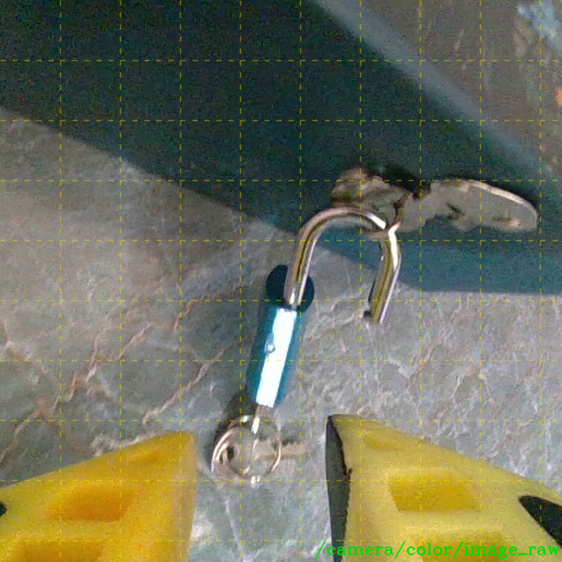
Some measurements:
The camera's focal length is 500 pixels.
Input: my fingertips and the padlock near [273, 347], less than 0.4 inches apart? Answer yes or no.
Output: No.
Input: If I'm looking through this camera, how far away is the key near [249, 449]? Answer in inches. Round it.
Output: Approximately 5 inches.
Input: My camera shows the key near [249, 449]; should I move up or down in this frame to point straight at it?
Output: Down.
